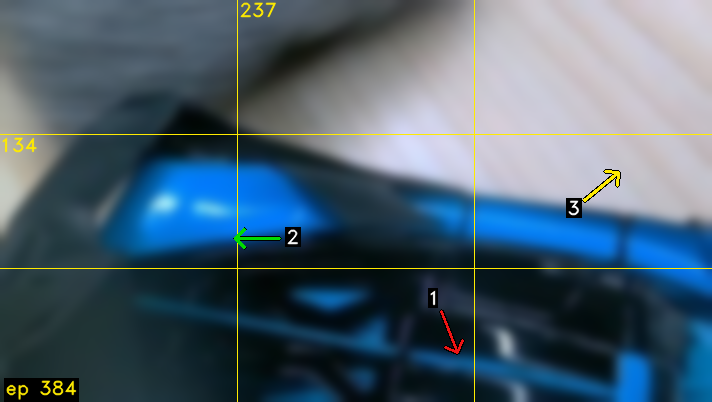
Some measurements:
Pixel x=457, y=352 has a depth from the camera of 86 millimeters.
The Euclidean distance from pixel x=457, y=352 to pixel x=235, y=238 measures 38 millimeters.
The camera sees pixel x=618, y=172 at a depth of 134 millimeters.
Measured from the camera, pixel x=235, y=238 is 104 millimeters away.
